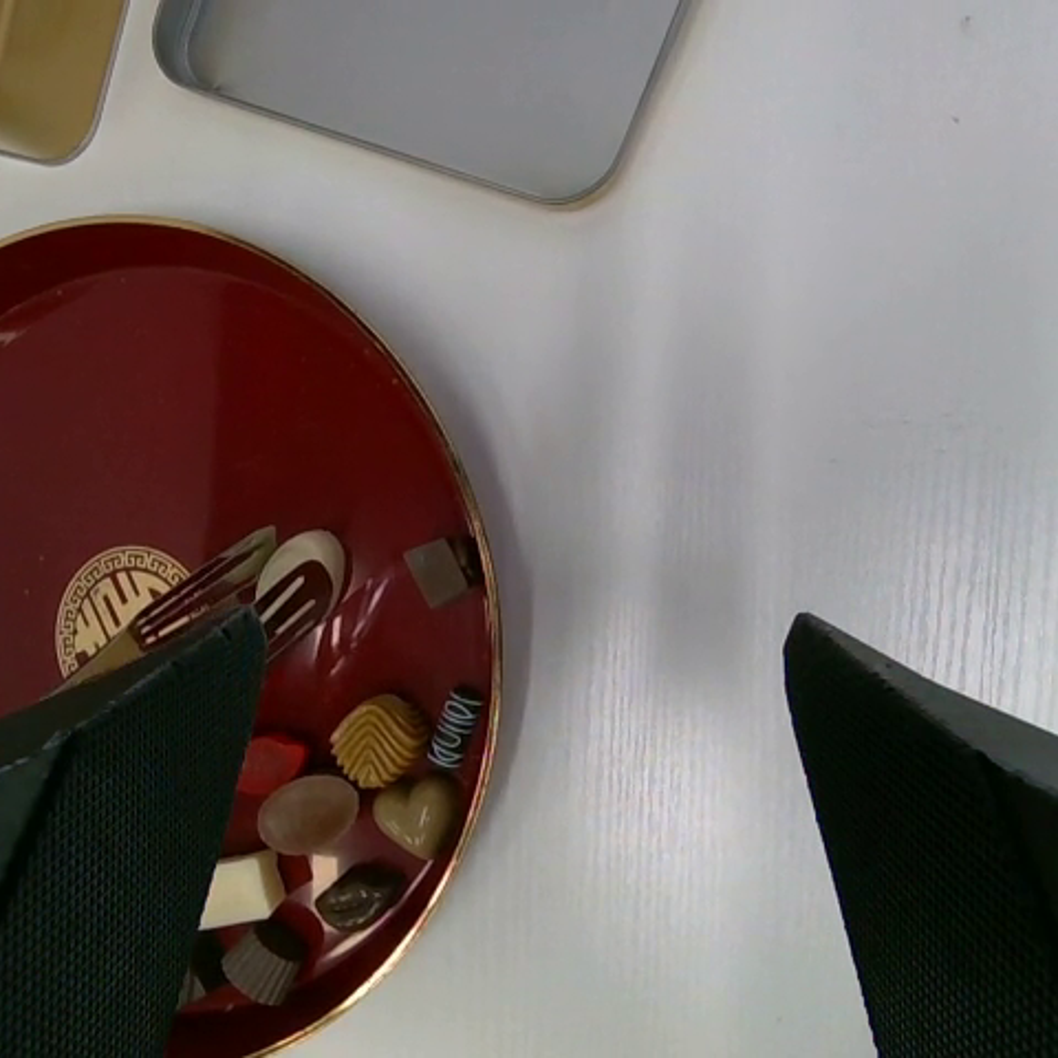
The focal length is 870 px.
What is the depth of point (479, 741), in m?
0.280
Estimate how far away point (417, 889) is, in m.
0.286
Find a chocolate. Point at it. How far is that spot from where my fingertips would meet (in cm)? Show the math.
Where the fingertips would meet: pixel (520, 632), depth ≈ 14.9 cm
Chocolate: pixel (364, 893), depth ≈ 28.9 cm
Ahead = object depth - fingertip depth = 28.9 - 14.9 = 14.0 cm
Right of the fingertips ≈ -5.5 cm
Down from the fingertips ≈ 10.5 cm
Straight-line distance = √(ahead² + right² + down²) = √(14.0² + (-5.5)² + 10.5²) = 18.3 cm
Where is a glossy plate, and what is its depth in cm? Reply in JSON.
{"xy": [109, 397], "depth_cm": 32.6}
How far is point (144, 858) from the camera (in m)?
0.105
